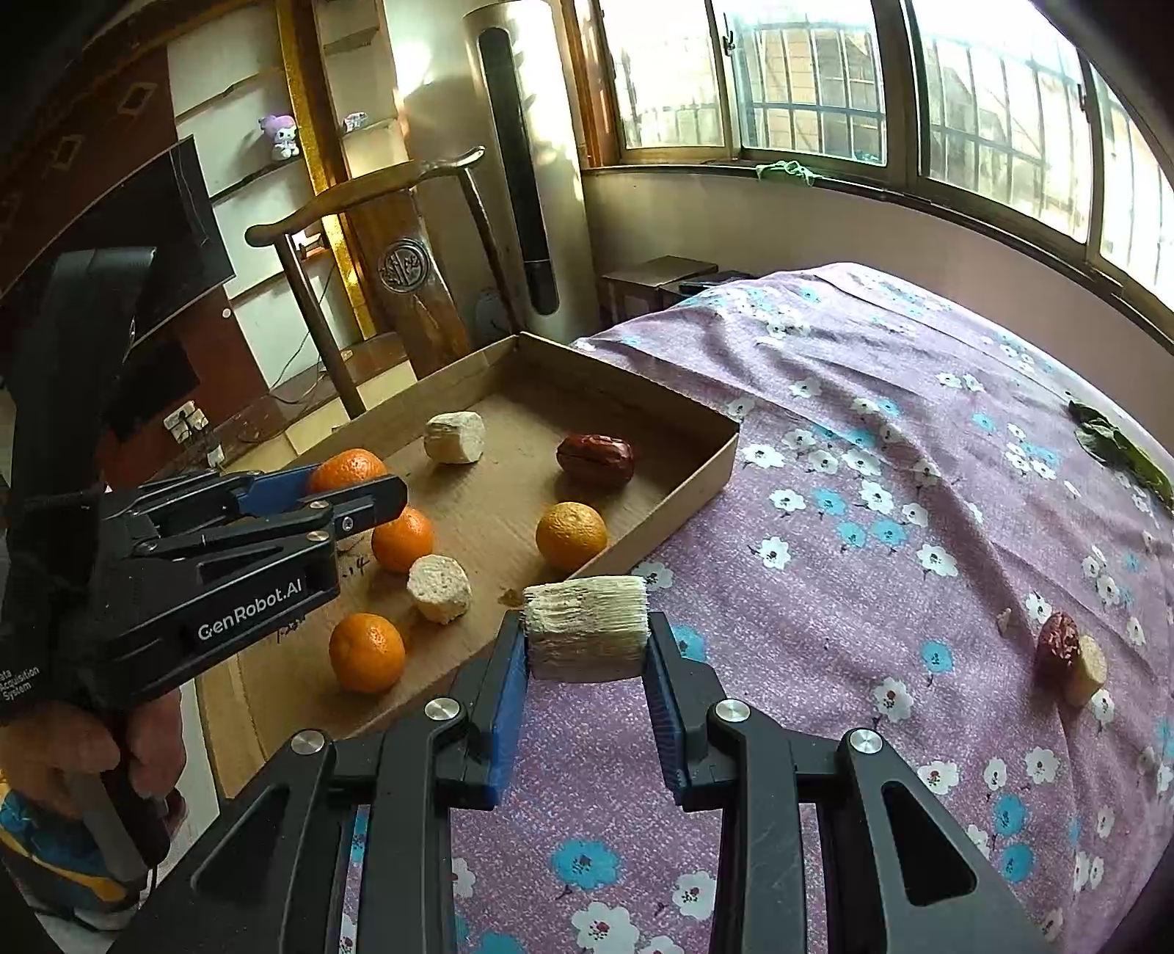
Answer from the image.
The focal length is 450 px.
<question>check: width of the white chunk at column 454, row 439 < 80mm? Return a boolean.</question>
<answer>True</answer>
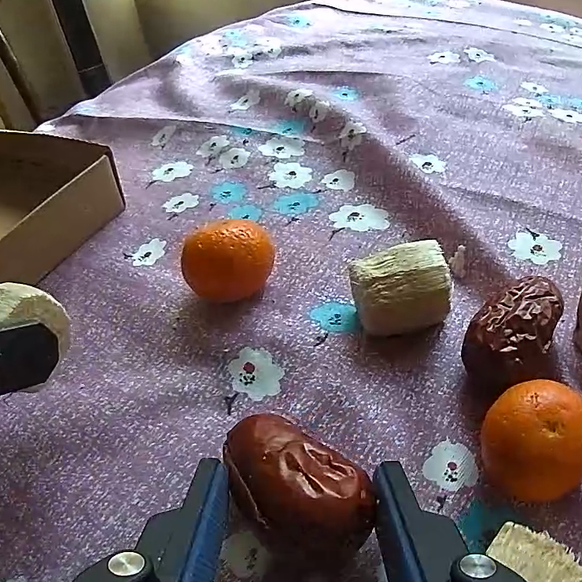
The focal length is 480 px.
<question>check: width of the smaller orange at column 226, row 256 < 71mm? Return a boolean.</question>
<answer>True</answer>
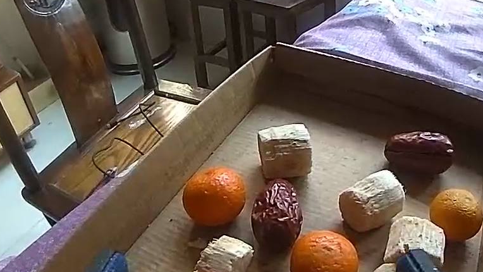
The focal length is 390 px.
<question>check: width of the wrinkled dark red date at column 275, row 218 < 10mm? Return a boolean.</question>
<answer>False</answer>
